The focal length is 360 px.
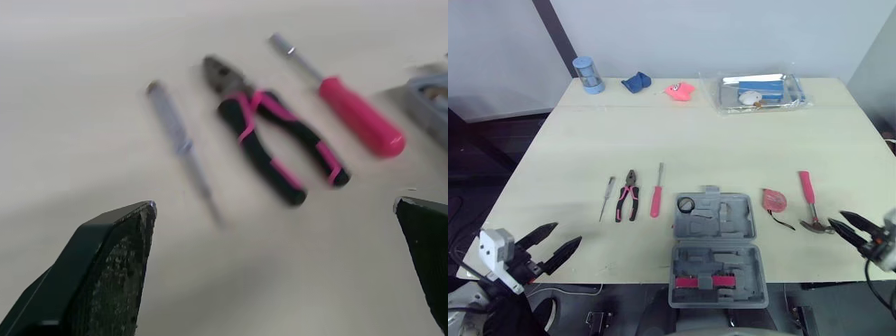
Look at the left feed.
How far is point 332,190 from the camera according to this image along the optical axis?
0.214m

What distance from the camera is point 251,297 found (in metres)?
0.162

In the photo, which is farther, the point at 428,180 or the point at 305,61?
the point at 305,61

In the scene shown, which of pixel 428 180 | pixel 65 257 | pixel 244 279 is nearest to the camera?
pixel 65 257

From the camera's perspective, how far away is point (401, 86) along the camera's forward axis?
1.001 feet

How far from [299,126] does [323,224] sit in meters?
0.073

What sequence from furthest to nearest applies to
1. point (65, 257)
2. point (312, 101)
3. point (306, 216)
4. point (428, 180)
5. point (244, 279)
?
point (312, 101)
point (428, 180)
point (306, 216)
point (244, 279)
point (65, 257)

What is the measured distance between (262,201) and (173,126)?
0.253ft

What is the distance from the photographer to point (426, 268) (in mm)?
85

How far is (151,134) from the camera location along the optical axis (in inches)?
9.00

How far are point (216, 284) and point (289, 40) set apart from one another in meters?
0.257

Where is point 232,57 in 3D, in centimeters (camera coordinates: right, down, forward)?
(0.8, -9.3, 30.4)

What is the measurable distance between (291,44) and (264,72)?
60 millimetres

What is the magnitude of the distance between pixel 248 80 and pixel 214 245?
152mm

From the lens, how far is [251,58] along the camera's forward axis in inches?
12.13

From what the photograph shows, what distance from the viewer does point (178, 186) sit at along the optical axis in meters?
0.203

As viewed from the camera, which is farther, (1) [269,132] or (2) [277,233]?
(1) [269,132]

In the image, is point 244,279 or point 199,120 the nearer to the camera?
point 244,279

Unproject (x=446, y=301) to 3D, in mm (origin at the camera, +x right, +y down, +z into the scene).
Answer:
(50, 30, 75)

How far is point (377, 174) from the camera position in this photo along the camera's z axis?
0.228 meters

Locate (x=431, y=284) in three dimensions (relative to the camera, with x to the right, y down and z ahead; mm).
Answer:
(50, 28, 82)

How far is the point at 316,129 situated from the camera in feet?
0.827

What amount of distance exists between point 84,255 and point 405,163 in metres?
0.230
